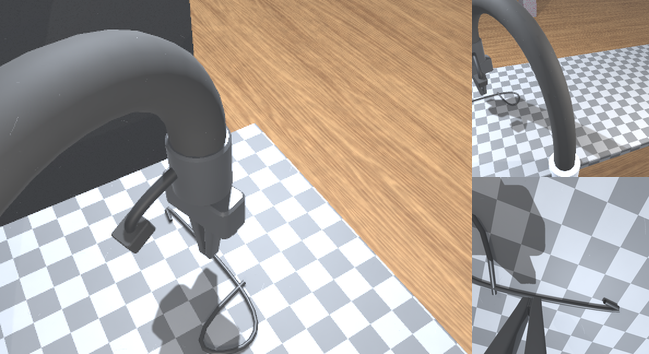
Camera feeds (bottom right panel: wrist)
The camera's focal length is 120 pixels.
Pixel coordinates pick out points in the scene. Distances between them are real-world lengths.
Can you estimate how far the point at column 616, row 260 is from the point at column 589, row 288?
0.050 metres

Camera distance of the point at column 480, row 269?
0.151 metres

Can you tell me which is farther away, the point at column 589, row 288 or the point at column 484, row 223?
the point at column 589, row 288

